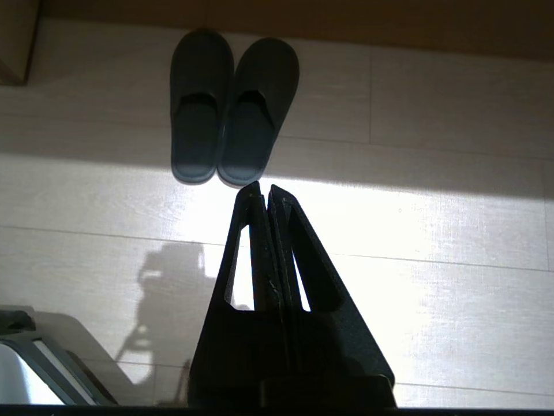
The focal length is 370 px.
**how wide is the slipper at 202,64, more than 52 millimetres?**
Yes.

